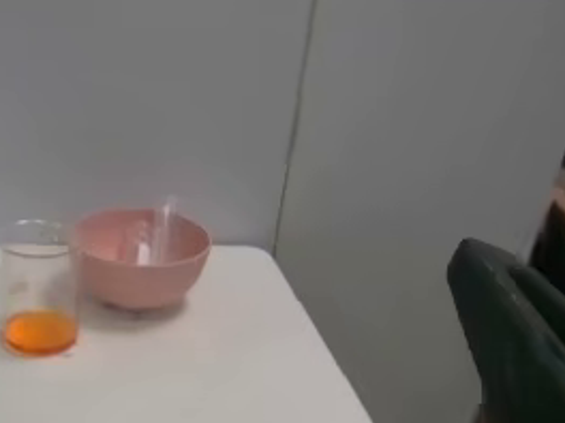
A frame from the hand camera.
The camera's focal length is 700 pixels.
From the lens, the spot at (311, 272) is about 0.96m away.
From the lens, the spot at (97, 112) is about 0.78m away.
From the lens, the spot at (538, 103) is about 0.97m away.
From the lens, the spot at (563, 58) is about 0.95m away.
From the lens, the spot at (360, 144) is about 0.91m away.
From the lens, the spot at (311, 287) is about 0.97m away.
